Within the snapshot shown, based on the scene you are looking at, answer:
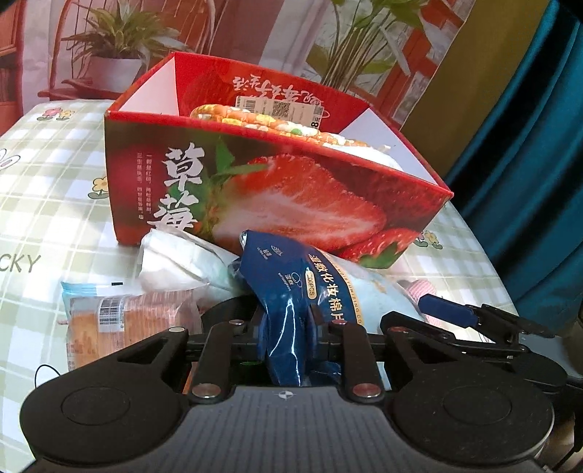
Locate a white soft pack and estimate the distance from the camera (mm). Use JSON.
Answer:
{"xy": [175, 262], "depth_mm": 173}

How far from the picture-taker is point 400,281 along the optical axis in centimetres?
32.2

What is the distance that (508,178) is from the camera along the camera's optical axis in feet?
1.57

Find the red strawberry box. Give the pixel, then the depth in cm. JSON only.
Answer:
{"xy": [255, 204], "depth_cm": 21.1}

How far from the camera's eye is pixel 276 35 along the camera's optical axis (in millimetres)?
443

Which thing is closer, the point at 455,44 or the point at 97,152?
the point at 97,152

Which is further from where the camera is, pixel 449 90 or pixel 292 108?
pixel 449 90

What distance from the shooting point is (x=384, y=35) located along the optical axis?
436mm

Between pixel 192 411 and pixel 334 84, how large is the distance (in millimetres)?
648

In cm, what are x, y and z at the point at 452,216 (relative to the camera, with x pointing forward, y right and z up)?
(52.1, 36.8, 6.4)

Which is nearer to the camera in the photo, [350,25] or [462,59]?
[350,25]

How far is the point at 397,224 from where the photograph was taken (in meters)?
0.26

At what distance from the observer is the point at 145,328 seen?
134mm

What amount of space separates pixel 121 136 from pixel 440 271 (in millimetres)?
425

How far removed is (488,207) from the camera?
54.7cm

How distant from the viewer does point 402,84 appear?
533 mm

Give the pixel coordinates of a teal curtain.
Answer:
[528,146]

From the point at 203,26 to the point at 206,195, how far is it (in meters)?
0.48

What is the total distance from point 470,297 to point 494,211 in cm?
32.2

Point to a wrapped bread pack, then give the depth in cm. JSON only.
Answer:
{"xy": [120, 320], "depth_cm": 13.1}

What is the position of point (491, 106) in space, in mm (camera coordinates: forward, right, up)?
(563, 620, 421)
